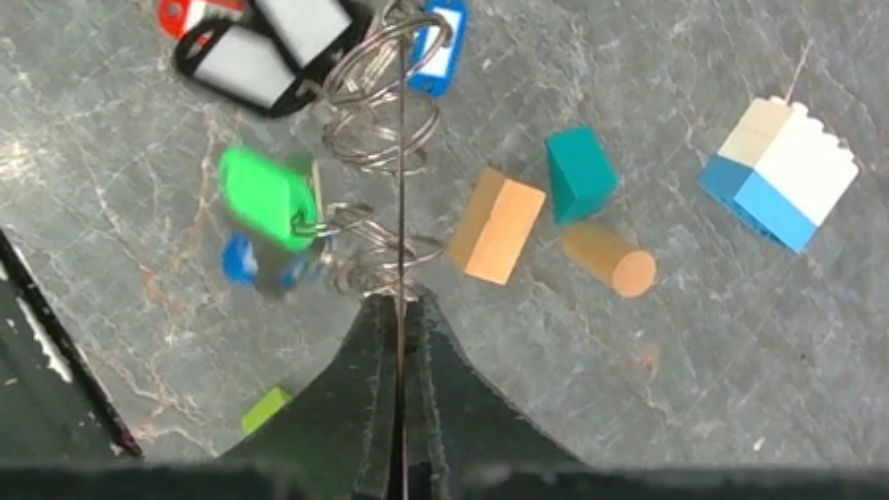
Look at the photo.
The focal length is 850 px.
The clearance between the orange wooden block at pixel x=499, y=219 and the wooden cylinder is 3.8 centimetres.
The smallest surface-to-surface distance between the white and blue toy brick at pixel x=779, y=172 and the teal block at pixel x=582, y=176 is 6.5 centimetres.
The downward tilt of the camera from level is 59°.
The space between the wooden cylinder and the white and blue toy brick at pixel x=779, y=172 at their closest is 6.2 centimetres.
